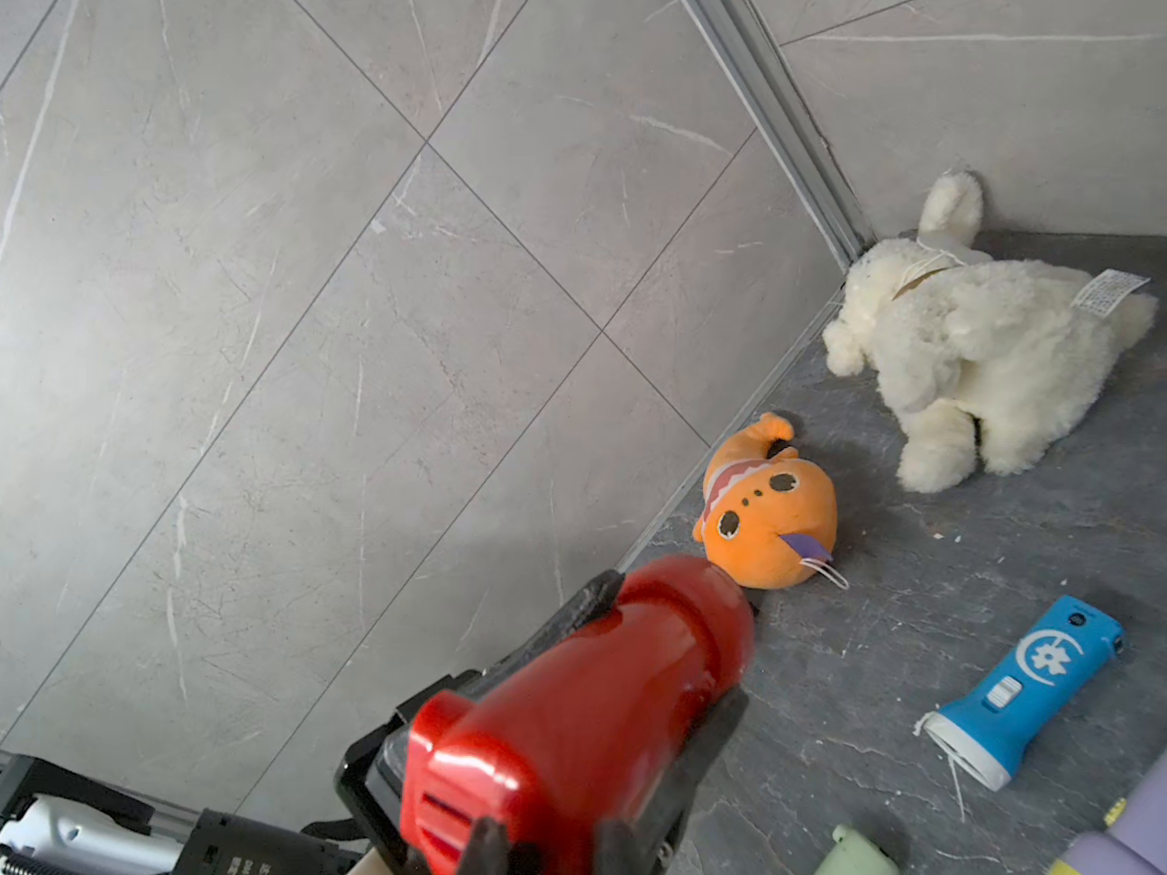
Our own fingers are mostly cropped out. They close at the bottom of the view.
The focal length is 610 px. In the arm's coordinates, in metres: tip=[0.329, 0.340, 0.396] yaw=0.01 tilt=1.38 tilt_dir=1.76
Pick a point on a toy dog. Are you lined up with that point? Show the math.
Toy dog: at (770, 516)
Going straight down, the gripper lands at: (565, 846)
Gap right in the picture ≈ -0.034 m, ignoring height (the point only appears right of the landing spot because of the viewpoint)
Gap up in the picture ≈ 0.324 m
Picture right, in the arm's axes = (cos(yaw), sin(yaw)) = (cos(0.01), sin(0.01)) = (1.000, 0.010)
Picture up, in the arm's axes = (-sin(yaw), cos(yaw)) = (-0.010, 1.000)
Move = gap right · picture right + gap up · picture up = -0.034 · (1.000, 0.010) + 0.324 · (-0.010, 1.000) = (-0.037, 0.324) m
New position = tip + move = (0.329, 0.340) + (-0.037, 0.324) = (0.292, 0.664) m
Length of the move = √((-0.037)² + 0.324²) = 0.326 m
Lined up (within 0.02 m)? 0.326 ≥ 0.02, so no
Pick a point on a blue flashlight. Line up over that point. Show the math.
Blue flashlight: at (986, 727)
Going straight down, the gripper lands at: (565, 846)
Gap right in the picture ≈ 0.033 m
Gap up in the picture ≈ 0.148 m
Picture right, in the arm's axes = (cos(yaw), sin(yaw)) = (cos(0.01), sin(0.01)) = (1.000, 0.010)
Picture up, in the arm's axes = (-sin(yaw), cos(yaw)) = (-0.010, 1.000)
Move = gap right · picture right + gap up · picture up = 0.033 · (1.000, 0.010) + 0.148 · (-0.010, 1.000) = (0.032, 0.148) m
New position = tip + move = (0.329, 0.340) + (0.032, 0.148) = (0.361, 0.488) m
Length of the move = √(0.032² + 0.148²) = 0.151 m
Lined up to begin with (within 0.02 m)? 0.151 ≥ 0.02, so no
